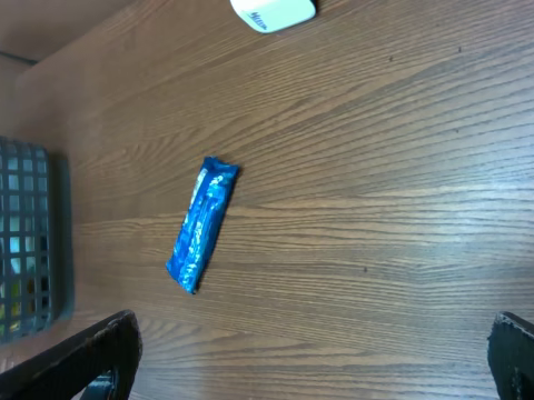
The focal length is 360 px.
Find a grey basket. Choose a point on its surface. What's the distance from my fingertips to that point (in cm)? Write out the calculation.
Where the fingertips would meet: pixel (311, 330), depth: about 9.5 cm
Grey basket: pixel (8, 279), depth: about 59.9 cm
Ahead = object depth - fingertip depth = 59.9 - 9.5 = 50.4 cm
Right of the fingertips: about -51.0 cm
Down from the fingertips: about 10.1 cm
Total distance = sqrt(ahead^2 + right^2 + down^2) = sqrt(50.4^2 + (-51.0)^2 + 10.1^2) = 72.4 cm
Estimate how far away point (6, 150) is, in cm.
61.4
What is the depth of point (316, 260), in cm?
41.1
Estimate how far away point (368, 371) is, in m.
0.374
